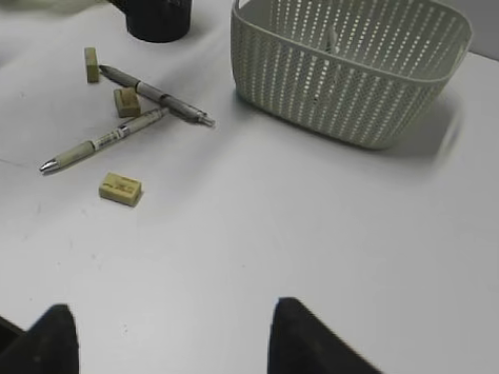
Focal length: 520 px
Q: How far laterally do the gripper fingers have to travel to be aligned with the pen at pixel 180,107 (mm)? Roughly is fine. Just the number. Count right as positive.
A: +12
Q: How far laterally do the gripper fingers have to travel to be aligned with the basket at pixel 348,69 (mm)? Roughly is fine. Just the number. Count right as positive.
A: +152
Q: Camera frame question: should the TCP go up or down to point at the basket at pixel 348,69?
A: up
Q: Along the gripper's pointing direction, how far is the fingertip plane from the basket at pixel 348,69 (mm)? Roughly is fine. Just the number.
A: 351
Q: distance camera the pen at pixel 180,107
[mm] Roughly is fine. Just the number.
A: 516
